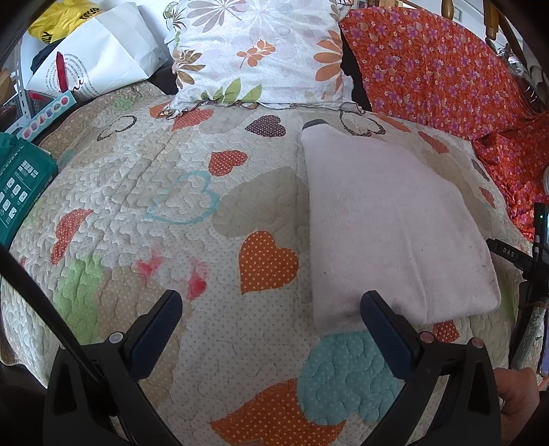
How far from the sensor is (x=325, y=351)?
0.441ft

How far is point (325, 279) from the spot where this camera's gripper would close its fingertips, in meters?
0.036

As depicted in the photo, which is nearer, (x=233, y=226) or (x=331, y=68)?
(x=233, y=226)

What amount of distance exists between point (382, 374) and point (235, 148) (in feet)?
1.083

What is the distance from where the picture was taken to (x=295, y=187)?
9.71 inches

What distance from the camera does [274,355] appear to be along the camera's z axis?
0.436ft

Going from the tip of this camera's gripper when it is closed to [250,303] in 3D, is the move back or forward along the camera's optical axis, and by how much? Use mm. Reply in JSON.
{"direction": "forward", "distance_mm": 28}

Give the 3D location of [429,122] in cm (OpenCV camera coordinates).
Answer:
(46.4, -31.6, 43.2)

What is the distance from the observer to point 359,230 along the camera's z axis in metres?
0.149

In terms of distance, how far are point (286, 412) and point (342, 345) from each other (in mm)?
66

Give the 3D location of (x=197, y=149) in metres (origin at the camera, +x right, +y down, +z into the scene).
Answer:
(-0.115, -0.126, 0.298)

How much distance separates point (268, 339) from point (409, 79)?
2.084 ft

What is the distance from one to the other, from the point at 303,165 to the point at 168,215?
18.3cm

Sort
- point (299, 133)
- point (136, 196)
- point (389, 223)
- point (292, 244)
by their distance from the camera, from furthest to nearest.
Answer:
1. point (299, 133)
2. point (136, 196)
3. point (292, 244)
4. point (389, 223)

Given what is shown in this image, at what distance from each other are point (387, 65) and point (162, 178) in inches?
22.49

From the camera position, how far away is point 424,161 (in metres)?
0.305

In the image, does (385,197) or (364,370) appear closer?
(364,370)

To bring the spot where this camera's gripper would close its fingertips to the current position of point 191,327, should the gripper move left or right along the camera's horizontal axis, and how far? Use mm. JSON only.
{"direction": "left", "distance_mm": 61}

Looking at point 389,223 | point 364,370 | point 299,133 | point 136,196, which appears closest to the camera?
point 364,370

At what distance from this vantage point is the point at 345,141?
226 millimetres

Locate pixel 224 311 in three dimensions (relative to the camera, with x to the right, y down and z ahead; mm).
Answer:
(-37, 63, 153)

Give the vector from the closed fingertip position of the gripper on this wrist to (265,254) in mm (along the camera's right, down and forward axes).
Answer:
(-5, -13, 58)

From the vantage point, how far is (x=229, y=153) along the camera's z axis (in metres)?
0.294

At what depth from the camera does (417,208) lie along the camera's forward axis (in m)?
0.165

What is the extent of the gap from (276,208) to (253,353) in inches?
5.76

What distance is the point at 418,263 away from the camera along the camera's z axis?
13.6 cm
